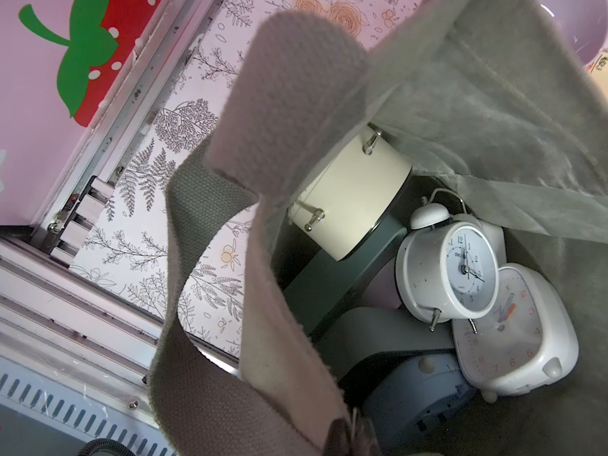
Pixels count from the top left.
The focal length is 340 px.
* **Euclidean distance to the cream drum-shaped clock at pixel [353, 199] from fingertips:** 13.6 centimeters
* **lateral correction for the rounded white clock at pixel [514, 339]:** Right 12.0 centimeters
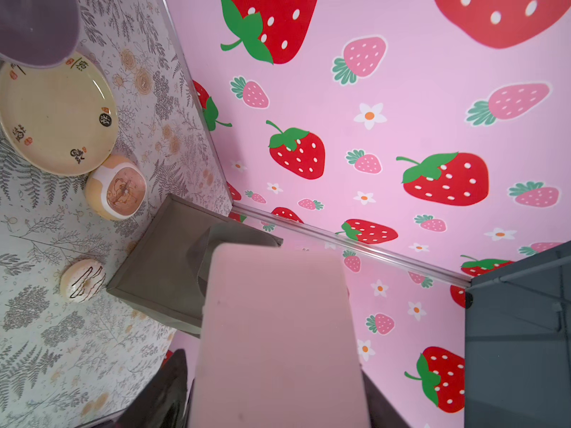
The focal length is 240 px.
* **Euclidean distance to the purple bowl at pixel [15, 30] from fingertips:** 40.3 centimeters
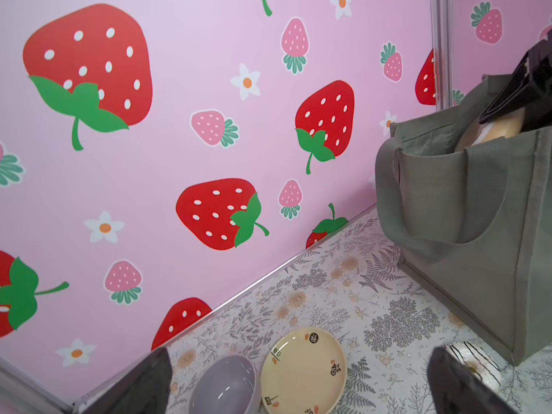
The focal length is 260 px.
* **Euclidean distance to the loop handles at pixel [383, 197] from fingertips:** 32.1 centimeters
